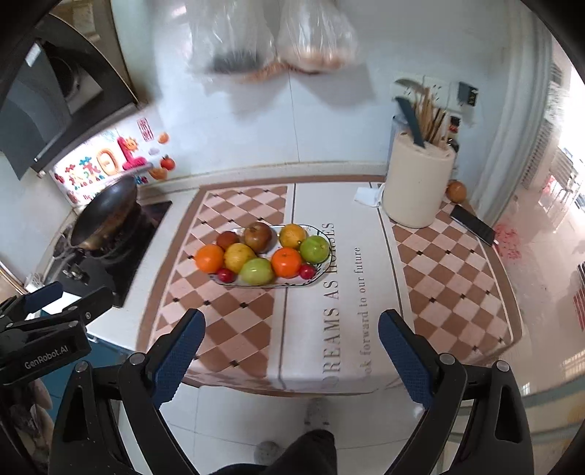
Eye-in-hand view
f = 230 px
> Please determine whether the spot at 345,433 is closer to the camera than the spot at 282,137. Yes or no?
No
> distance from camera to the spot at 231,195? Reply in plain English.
The camera is 67.1 centimetres from the spot at 231,195.
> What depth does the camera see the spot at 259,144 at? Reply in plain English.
Roughly 61.7 centimetres from the viewpoint.
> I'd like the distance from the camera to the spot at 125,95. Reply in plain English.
Its depth is about 36.4 centimetres.
